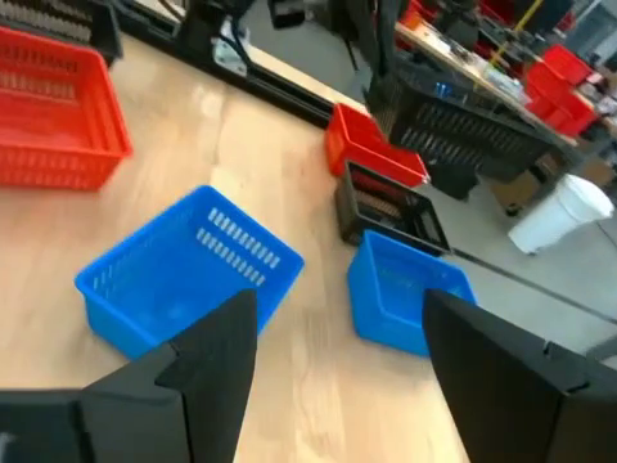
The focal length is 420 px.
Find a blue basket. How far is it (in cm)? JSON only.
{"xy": [202, 255], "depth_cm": 38.3}
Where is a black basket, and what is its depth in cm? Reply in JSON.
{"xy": [76, 21], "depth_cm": 47.4}
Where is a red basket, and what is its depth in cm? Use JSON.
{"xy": [43, 121], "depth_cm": 38.8}
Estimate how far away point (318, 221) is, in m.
0.514
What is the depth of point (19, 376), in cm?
24.9
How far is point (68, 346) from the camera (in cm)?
27.5
